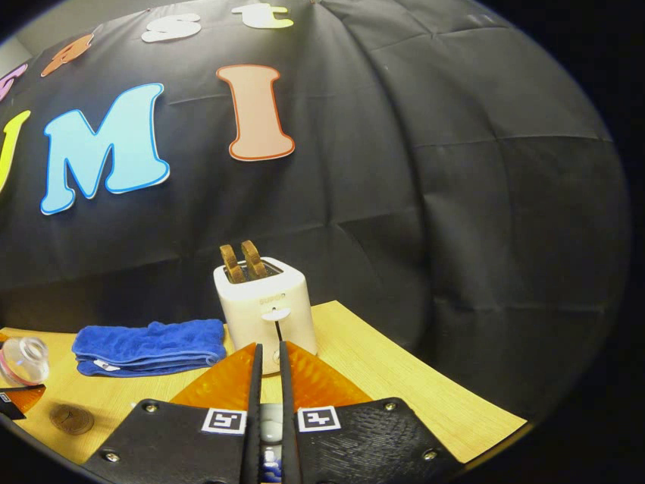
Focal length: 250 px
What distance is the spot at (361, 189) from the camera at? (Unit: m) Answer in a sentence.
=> The depth of the spot at (361, 189) is 0.567 metres.
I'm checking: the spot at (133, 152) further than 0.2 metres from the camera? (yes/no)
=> yes
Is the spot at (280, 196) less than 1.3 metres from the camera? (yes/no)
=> yes
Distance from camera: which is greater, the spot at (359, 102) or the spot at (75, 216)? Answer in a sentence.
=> Looking at the spot at (359, 102) and the spot at (75, 216), the one further back is the spot at (359, 102).
